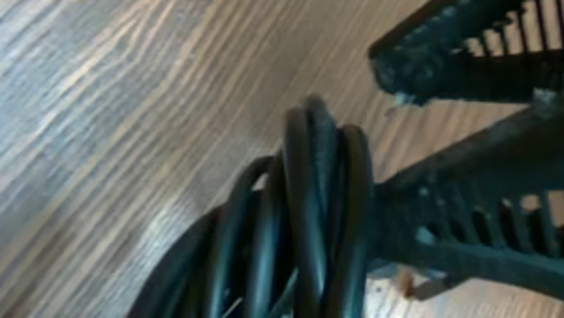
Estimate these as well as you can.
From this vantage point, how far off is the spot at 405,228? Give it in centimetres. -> 11.8cm
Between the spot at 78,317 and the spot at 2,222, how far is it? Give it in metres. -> 0.039m
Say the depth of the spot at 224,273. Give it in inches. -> 4.3in
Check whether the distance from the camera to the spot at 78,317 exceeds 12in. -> No
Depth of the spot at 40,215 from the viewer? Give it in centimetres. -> 20.2cm
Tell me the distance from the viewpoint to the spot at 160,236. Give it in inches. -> 8.7in
